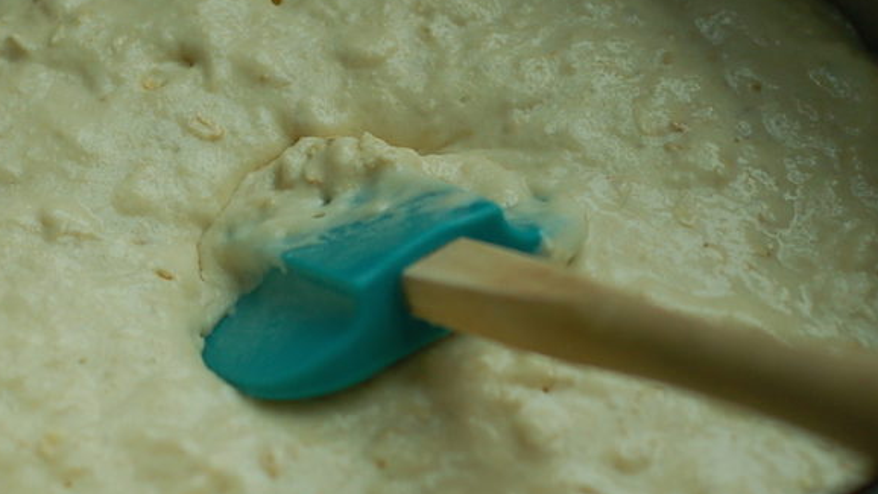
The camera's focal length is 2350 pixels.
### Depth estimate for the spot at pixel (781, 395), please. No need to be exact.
Approximately 0.30 m

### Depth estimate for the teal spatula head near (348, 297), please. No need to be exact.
Approximately 0.37 m

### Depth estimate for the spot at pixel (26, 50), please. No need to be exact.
Approximately 0.43 m

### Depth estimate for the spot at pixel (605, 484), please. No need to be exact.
Approximately 0.36 m

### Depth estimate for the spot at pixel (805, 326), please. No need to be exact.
Approximately 0.39 m

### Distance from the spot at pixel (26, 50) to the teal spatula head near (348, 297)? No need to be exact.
Approximately 0.09 m

